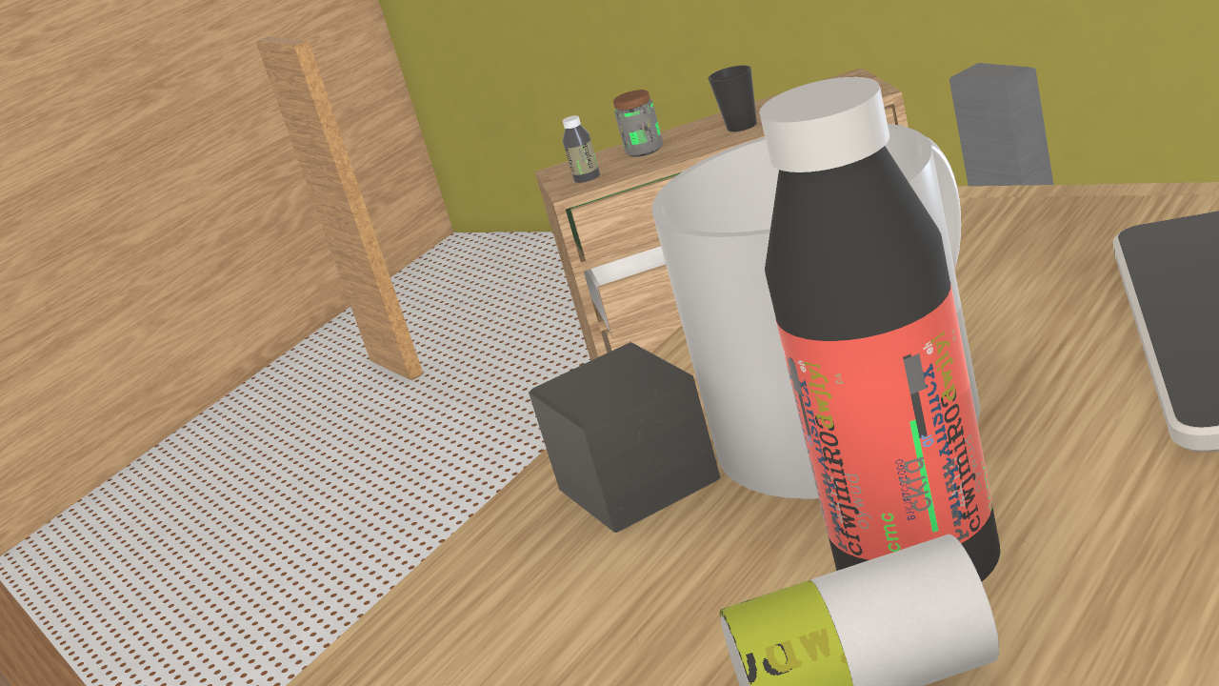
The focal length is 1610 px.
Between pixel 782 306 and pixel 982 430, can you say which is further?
pixel 982 430

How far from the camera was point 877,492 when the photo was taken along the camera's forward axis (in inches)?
16.43

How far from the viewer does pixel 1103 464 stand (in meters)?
0.469

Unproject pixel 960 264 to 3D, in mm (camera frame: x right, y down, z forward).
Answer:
(135, -30, 618)

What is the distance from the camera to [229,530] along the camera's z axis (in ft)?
11.272

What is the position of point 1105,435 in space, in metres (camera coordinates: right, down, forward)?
(0.149, 0.028, 0.483)

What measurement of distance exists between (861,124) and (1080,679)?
14.4 cm

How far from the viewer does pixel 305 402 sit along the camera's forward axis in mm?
3947

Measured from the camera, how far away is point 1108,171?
3.586m

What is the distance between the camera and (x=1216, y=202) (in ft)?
1.995

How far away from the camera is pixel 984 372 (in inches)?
21.14

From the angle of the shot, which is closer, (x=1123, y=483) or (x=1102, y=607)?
(x=1102, y=607)

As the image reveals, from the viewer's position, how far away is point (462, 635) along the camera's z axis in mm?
476

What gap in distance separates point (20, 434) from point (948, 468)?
3.530m

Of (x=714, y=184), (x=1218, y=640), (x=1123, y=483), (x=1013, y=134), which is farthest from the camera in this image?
(x=1013, y=134)

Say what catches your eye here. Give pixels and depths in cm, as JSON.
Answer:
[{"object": "battery", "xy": [869, 623], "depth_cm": 38.4}]

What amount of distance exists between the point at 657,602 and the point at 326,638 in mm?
2576

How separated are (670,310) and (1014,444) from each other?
7.741ft
